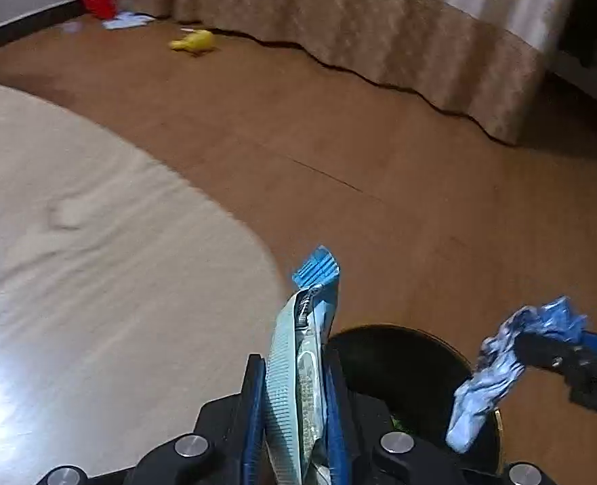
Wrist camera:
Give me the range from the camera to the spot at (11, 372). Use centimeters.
14 centimeters.
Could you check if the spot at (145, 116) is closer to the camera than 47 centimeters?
No.
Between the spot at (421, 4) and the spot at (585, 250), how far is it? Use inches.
40 inches.
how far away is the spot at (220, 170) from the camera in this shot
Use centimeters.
99 centimeters.
